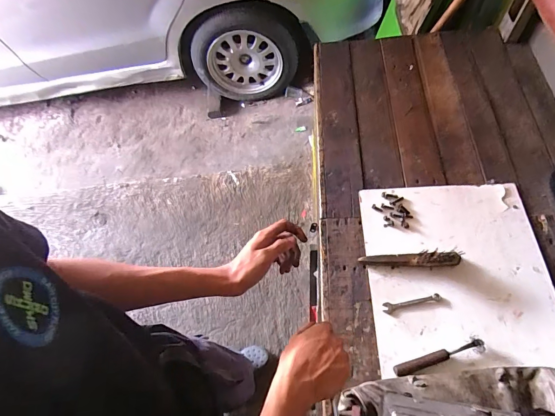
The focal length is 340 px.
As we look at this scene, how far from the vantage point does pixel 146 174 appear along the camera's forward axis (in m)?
1.800

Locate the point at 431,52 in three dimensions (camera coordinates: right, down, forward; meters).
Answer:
(0.466, -0.470, 1.031)

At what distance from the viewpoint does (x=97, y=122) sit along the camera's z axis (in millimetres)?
2030

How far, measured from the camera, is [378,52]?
104.0cm

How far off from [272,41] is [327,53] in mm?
685

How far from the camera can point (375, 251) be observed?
74.4 centimetres

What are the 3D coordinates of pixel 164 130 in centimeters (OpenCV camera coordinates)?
(-64.4, -43.9, 194.8)

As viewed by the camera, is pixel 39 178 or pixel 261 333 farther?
pixel 39 178

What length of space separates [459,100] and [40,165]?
1.993 meters

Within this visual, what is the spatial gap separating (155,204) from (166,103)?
0.827 meters

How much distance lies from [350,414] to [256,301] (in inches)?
32.86

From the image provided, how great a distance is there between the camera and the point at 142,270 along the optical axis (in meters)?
0.458

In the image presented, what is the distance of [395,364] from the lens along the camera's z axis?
64.6 cm

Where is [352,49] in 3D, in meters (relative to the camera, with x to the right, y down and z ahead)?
(0.233, -0.494, 1.060)

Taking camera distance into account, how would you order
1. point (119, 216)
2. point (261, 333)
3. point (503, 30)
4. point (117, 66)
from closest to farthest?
point (503, 30) → point (261, 333) → point (119, 216) → point (117, 66)

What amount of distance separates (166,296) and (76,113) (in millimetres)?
2056

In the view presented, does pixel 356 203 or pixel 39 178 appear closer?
pixel 356 203

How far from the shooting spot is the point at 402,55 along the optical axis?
3.400 ft

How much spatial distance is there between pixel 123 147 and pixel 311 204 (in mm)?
1143

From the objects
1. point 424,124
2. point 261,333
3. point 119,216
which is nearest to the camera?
point 424,124

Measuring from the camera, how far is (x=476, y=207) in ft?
2.550

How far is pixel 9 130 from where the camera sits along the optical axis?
203.1cm
